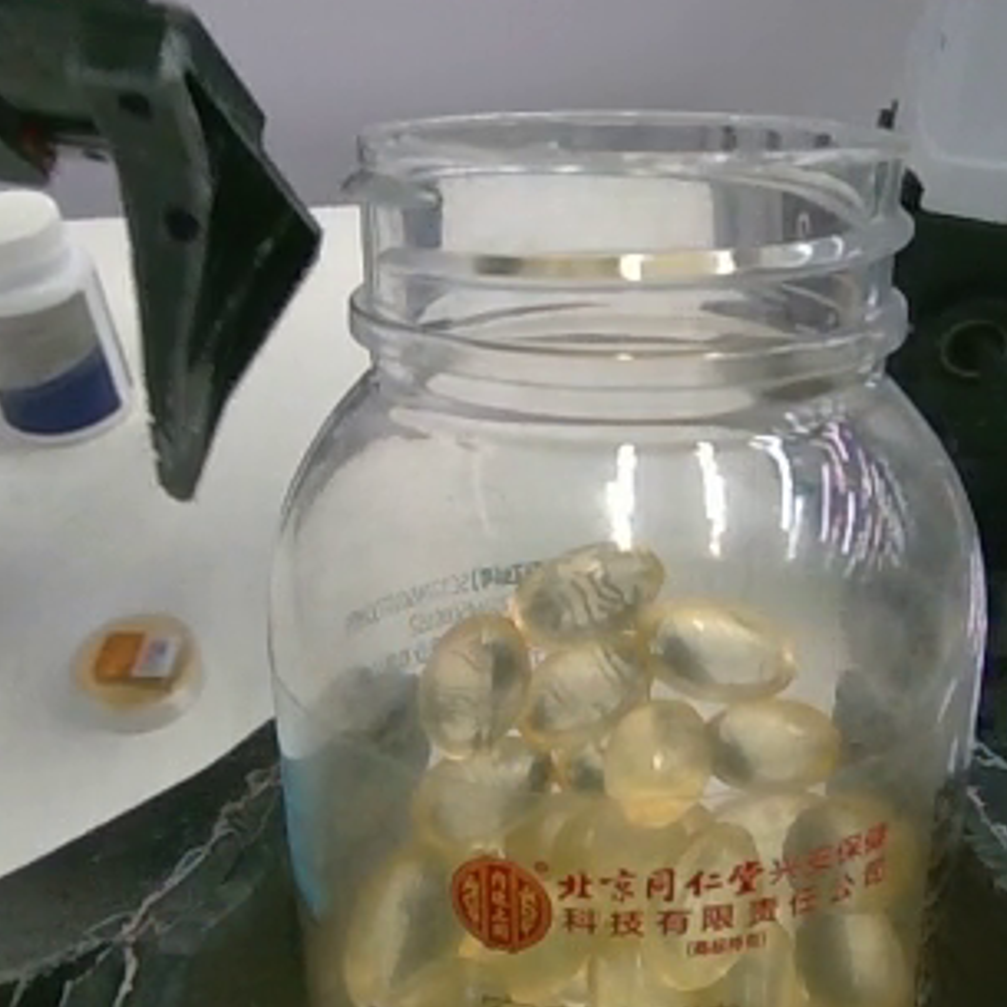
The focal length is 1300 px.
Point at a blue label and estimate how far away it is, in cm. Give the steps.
Pixel: (61, 401)
Edge pixels: (10, 423), (114, 380)
Size in pixels = sqrt((114 - 10)**2 + (423 - 380)**2) = 113 px
Physical size ~ 4.2 cm
Depth = focal length * physical size / size in pixels = 1300 * 4.2 / 113 = 48.3 cm
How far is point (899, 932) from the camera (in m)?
0.086
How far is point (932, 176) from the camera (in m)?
0.347
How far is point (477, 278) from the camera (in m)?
0.070
